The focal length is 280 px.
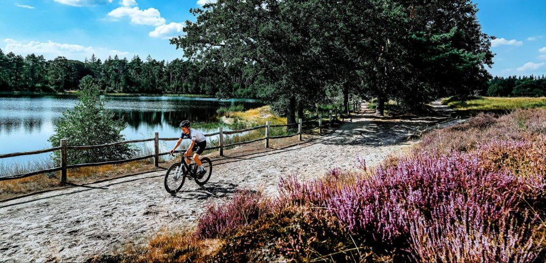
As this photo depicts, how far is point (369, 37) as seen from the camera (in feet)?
86.1

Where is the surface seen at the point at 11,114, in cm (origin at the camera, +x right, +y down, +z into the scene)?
(-3638, -241, 3947)

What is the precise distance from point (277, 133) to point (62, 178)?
14507 mm

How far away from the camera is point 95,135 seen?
14961 mm

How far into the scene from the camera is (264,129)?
25250 mm

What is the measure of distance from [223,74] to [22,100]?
6740 cm

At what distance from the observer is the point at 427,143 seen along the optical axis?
37.7ft

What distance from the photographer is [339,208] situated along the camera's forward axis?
13.3 ft

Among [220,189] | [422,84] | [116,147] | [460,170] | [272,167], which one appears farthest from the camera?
[422,84]

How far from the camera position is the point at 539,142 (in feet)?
21.5

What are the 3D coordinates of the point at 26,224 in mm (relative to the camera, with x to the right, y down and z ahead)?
(-5625, 2122, 6473)

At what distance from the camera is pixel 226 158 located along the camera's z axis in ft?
46.1

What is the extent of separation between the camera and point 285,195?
17.7ft

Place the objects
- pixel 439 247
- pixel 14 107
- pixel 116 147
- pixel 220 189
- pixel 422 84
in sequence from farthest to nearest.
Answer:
pixel 14 107 → pixel 422 84 → pixel 116 147 → pixel 220 189 → pixel 439 247

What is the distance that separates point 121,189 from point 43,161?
38.2 ft

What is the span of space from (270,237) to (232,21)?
16.7 meters

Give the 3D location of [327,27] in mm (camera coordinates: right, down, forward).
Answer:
(3620, -6905, 18797)

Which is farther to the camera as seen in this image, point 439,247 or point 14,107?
point 14,107

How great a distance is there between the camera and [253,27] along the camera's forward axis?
17.9 meters

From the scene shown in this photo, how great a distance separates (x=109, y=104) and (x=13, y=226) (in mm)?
62531

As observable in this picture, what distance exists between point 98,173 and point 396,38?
24.7 metres

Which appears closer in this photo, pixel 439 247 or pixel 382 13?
pixel 439 247

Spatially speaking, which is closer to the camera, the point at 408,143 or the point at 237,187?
the point at 237,187
